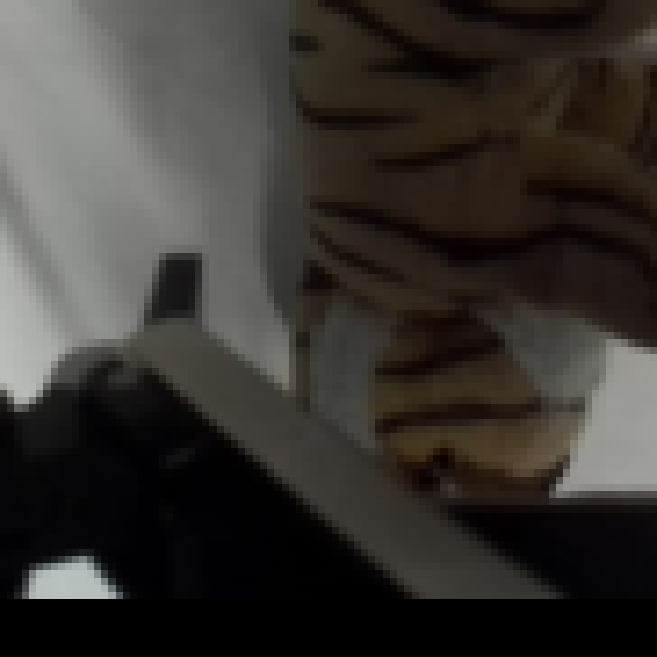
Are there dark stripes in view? Yes, there are.
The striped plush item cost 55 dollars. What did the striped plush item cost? It cost 55 dollars.
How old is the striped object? Can't tell from the photo.
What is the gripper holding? It doesn't clearly appear to be holding anything.
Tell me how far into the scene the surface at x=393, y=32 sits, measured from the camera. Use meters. 0.131 meters.
